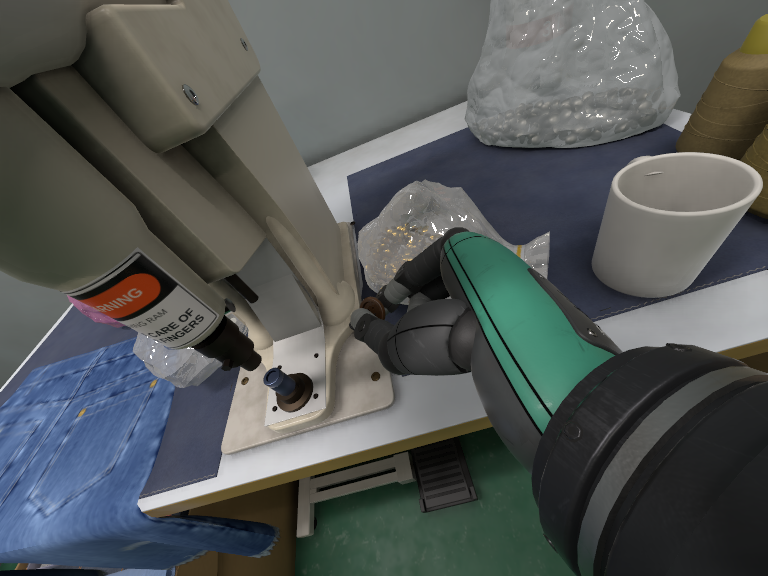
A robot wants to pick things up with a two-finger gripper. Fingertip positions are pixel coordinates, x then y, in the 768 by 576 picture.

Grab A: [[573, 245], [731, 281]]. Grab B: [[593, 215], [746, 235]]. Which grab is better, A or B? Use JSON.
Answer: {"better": "B", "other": "misses"}

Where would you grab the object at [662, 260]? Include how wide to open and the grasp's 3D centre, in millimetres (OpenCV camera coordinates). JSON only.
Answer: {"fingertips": [[598, 205], [748, 225]], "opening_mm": 90, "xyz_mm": [226, -59, 228]}

